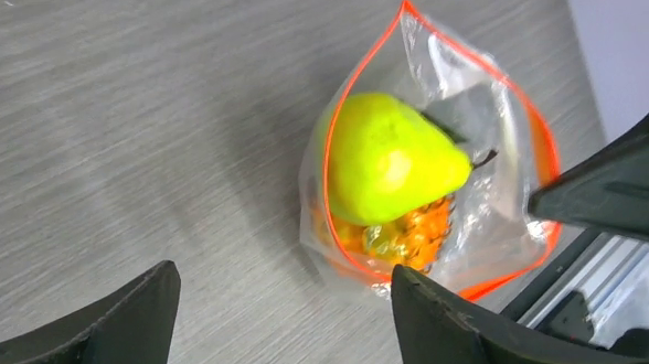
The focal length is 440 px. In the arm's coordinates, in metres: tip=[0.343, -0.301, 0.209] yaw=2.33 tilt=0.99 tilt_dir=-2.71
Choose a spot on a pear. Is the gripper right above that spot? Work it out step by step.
Pear: pixel (390, 156)
Going straight down, the gripper lands at: (173, 252)
Error right in the image ≈ 0.079 m
Error up in the image ≈ 0.054 m
Image right, in the arm's axes = (cos(yaw), sin(yaw)) = (cos(2.33), sin(2.33)) = (-0.688, 0.725)
Image up, in the arm's axes = (-sin(yaw), cos(yaw)) = (-0.725, -0.688)
Move = error right · image right + error up · image up = 0.079 · (-0.688, 0.725) + 0.054 · (-0.725, -0.688) = (-0.094, 0.020) m
New position = tip + move = (0.343, -0.301) + (-0.094, 0.020) = (0.249, -0.281) m
Distance to move = √((-0.094)² + 0.020²) = 0.096 m
Lined up (within 0.02 m)? 0.096 ≥ 0.02, so no
